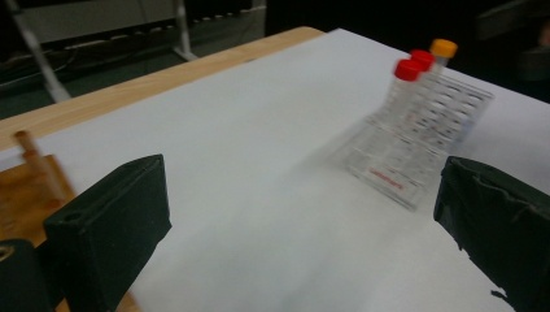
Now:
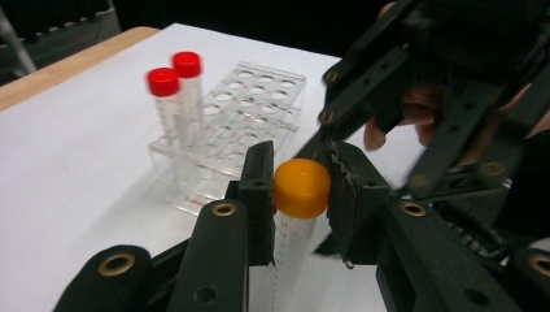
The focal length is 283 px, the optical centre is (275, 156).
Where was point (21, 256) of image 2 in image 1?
[244, 174]
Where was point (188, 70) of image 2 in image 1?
[425, 66]
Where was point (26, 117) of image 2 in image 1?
[235, 80]
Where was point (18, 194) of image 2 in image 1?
[237, 132]
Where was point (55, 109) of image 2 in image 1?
[254, 78]
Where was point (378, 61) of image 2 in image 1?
out of view
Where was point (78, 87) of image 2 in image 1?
[268, 66]
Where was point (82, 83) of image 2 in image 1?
[271, 63]
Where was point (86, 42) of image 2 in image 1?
[228, 33]
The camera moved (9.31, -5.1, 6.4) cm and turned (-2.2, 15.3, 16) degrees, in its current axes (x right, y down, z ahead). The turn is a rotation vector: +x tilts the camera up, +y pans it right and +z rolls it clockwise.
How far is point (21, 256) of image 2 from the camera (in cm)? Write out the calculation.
Same point in image 1: (244, 174)
Lens distortion: small
Corrected for the turn = (244, 174) rotated by (2.2, -15.3, -16) degrees = (170, 183)
Shift in x = 170 - 21 = 149 px
Pixels from centre = 170 - 275 = -105 px
Depth = (focal length * move right - pixels from centre * move ahead) / shift = (283 * 9.31 - (-105) * 6.4) / 149 = (2634.73 - (-672)) / 149 = 3306.73 / 149 = 22.2 cm
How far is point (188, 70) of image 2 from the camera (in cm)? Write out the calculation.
Same point in image 1: (425, 66)
Lens distortion: small
Corrected for the turn = (425, 66) rotated by (2.2, -15.3, -16) degrees = (312, 37)
Shift in x = 312 - 188 = 124 px
Pixels from centre = 312 - 275 = 37 px
Depth = (focal length * move right - pixels from centre * move ahead) / shift = (283 * 9.31 - 37 * 6.4) / 124 = (2634.73 - 236.8) / 124 = 2397.93 / 124 = 19.3 cm
